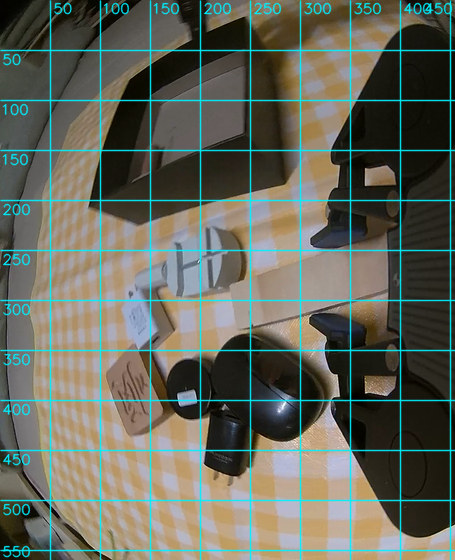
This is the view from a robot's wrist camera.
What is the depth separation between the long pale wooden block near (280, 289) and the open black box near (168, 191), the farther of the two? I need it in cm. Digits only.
3.7
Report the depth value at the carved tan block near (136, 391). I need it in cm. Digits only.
20.4
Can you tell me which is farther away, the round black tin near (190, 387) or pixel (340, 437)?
round black tin near (190, 387)
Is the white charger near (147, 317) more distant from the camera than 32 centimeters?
no
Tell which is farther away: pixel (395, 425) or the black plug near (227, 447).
black plug near (227, 447)
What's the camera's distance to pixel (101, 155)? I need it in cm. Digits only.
21.8
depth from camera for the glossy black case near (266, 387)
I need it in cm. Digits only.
13.8
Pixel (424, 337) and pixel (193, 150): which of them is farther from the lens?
pixel (193, 150)
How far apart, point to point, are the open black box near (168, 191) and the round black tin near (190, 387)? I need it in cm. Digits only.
15.5
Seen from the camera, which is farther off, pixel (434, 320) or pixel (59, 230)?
pixel (59, 230)
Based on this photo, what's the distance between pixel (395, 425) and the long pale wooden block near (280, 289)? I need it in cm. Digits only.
11.5
